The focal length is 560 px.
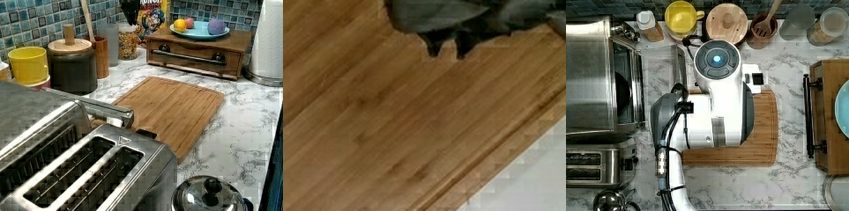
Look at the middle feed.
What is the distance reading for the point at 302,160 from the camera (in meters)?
0.430

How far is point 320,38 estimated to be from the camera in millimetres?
451

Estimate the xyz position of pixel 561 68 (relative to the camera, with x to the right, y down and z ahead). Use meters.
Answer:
(0.102, -0.027, 0.444)

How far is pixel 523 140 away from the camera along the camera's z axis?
0.434m

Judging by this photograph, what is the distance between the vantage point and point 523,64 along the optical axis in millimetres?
446

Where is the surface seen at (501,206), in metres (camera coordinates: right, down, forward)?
(0.059, 0.078, 0.441)

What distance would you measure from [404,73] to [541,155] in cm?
12.3

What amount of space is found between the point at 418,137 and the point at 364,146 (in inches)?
1.68

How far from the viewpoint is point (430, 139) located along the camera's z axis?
435 millimetres

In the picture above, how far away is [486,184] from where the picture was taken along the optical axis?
44.5 centimetres

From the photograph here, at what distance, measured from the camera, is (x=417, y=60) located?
0.447 meters

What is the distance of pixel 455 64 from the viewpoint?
44.7 centimetres

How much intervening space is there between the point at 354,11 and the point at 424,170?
139mm

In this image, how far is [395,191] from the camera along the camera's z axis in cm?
42.7

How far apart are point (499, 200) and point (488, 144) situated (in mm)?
46

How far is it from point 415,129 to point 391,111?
2.3 cm

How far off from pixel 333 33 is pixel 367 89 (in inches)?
2.17

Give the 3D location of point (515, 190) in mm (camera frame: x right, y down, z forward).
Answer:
(70, 66, 444)
